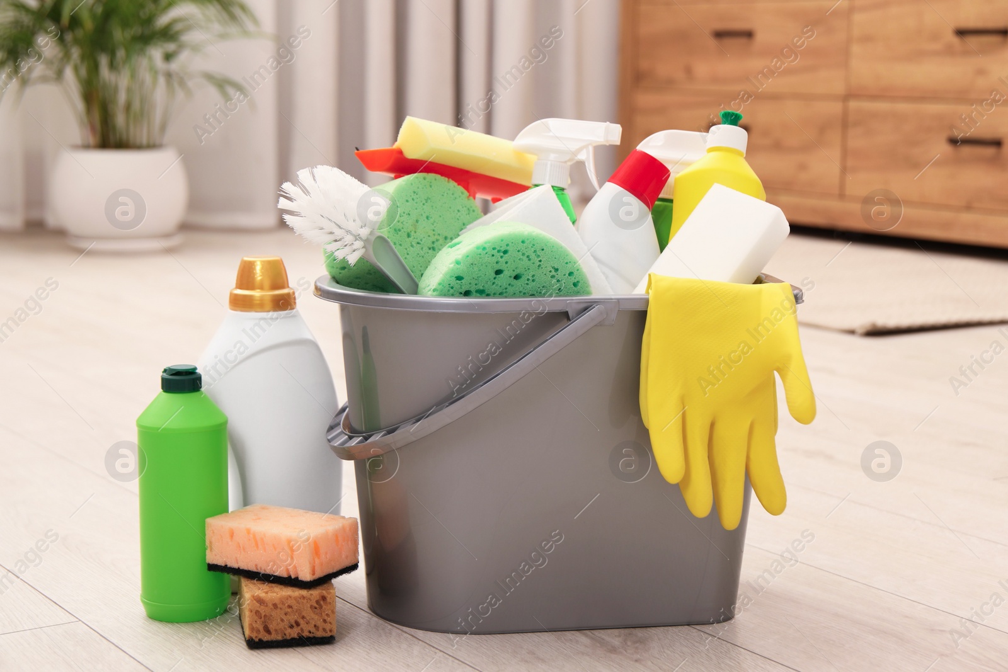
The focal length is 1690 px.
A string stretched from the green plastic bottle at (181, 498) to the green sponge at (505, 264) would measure 32 cm.
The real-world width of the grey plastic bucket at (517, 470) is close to 40 cm.
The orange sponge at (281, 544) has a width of 6 cm.
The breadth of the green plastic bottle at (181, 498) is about 7 cm.
